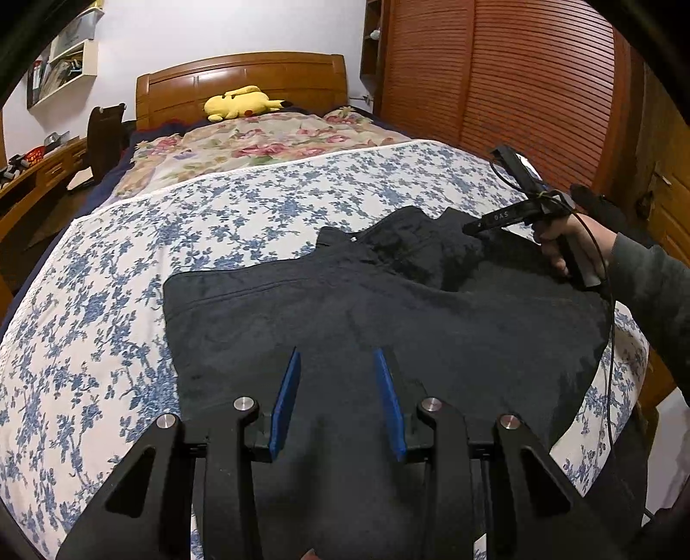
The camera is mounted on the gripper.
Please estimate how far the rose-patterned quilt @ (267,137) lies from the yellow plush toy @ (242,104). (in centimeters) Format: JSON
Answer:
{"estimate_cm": 45.8}
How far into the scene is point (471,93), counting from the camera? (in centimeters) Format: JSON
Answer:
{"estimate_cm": 77.2}
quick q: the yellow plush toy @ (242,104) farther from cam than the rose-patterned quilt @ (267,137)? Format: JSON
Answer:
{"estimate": true}
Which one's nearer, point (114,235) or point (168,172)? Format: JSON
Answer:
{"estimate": "point (114,235)"}
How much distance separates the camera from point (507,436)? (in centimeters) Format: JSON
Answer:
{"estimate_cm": 5.7}
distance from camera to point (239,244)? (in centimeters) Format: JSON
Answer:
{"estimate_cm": 36.2}
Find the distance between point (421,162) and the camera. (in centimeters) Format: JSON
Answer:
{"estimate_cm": 67.0}
